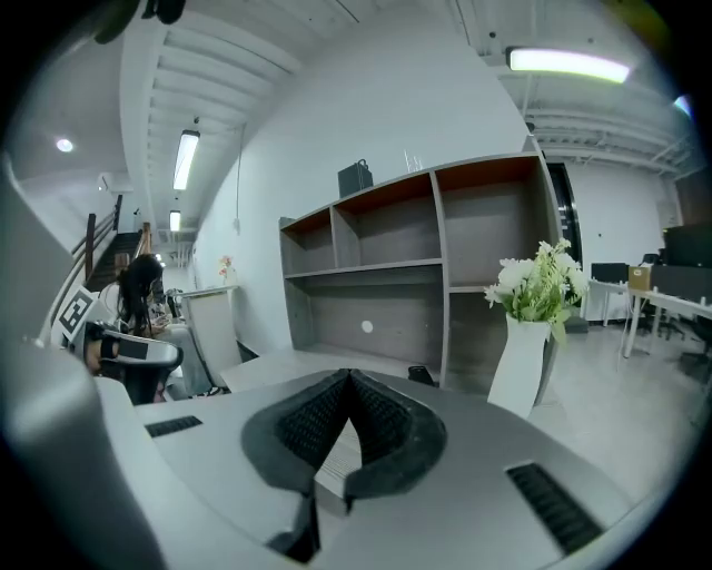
Operator: Compute the norm of the vector from pixel [398, 354] to the telephone near [422, 375]. Round it. Don't use digits.
Robot: twenty centimetres
Operator: Depth-wise, which is further back, pixel [282, 324] or pixel [480, 188]?
Robot: pixel [282, 324]
Operator: Out of the telephone near [422, 375] and pixel [209, 389], which is closer in?
Robot: the telephone near [422, 375]
Operator: camera to pixel [398, 354] distance pls
Round it. Don't use digits.
Robot: fifty-seven centimetres
Operator: Which is at less depth: pixel [465, 246] or pixel [234, 257]?
Robot: pixel [465, 246]
Operator: Depth of pixel [255, 245] from the viewer? Round it. Don't use digits.
Robot: one hundred twelve centimetres
Operator: Estimate the true distance between pixel [282, 324] and pixel [255, 245]. Round it. Don't use digits.
Robot: sixty-two centimetres
